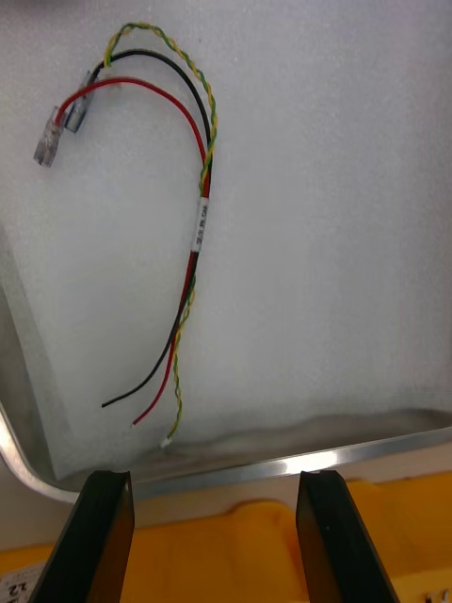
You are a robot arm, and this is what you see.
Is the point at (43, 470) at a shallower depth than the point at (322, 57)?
no
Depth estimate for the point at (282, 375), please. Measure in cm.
20.0 centimeters
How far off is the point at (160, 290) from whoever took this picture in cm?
17.7 centimeters
